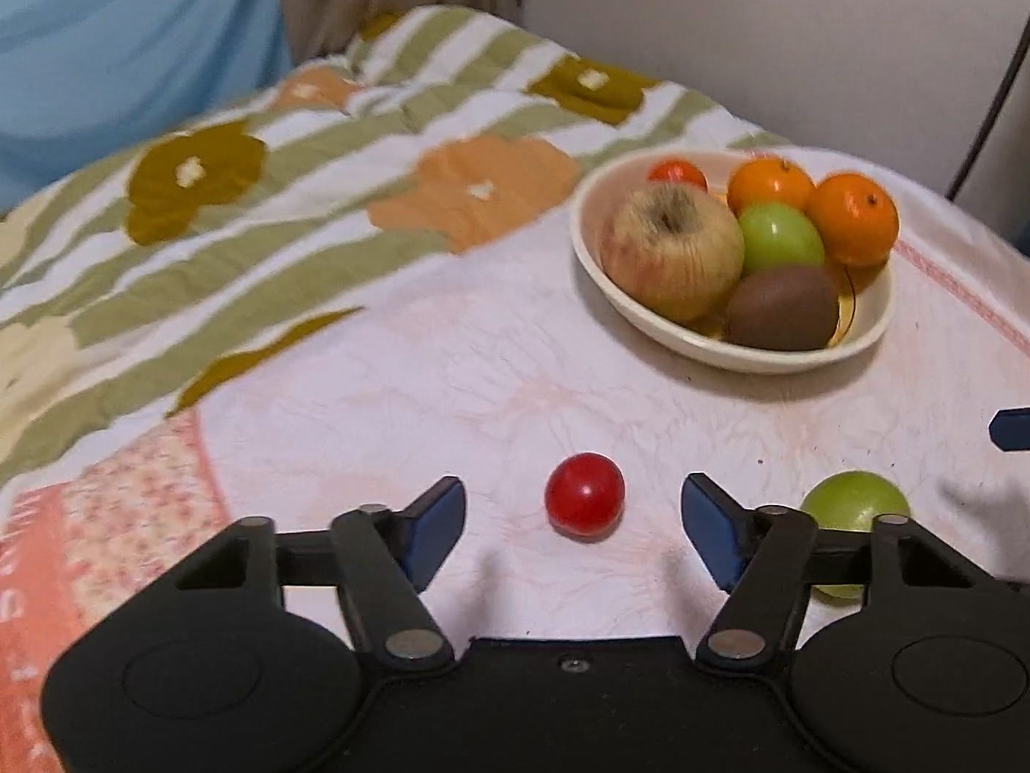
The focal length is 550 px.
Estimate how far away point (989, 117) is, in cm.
52.5
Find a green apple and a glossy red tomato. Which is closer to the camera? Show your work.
Green apple: pixel (777, 233), depth ≈ 27.7 cm
Glossy red tomato: pixel (587, 487), depth ≈ 21.0 cm
Depths: 21.0 < 27.7
Answer: glossy red tomato
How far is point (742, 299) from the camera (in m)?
0.26
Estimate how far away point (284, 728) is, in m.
0.04
